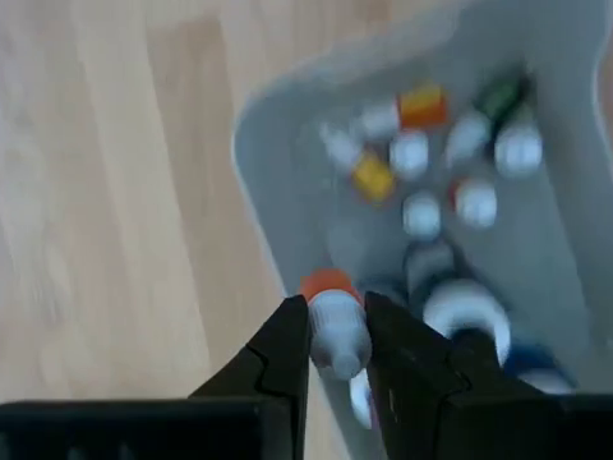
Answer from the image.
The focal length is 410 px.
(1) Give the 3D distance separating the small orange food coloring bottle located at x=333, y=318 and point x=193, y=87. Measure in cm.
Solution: I get 19.7 cm.
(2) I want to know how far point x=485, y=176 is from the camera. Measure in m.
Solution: About 0.222 m.
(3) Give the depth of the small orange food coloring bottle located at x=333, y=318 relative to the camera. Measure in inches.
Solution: 3.7 in, roughly.
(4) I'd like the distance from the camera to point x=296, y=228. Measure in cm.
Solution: It's roughly 24.7 cm from the lens.
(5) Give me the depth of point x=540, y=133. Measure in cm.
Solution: Roughly 21.6 cm from the viewpoint.
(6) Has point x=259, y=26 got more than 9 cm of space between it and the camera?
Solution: Yes
